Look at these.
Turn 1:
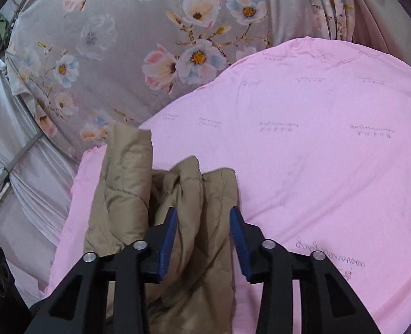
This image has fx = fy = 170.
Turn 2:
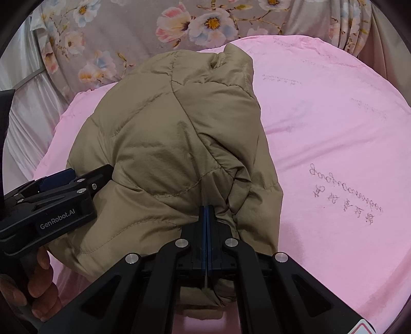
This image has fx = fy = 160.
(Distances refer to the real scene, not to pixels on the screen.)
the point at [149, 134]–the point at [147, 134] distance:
2 mm
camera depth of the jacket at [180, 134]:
101 mm
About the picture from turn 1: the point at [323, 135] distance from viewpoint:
263 mm
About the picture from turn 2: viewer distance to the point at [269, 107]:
218 mm
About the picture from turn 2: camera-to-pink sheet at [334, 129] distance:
160 mm
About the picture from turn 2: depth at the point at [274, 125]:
190 mm
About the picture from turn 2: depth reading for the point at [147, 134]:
105 mm
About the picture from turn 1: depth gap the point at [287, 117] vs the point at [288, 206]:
123 mm
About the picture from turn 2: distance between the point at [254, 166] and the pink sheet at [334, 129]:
163 mm
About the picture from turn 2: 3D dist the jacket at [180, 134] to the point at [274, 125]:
144 mm
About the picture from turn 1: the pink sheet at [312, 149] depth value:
257 mm
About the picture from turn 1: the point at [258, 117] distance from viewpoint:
396 mm
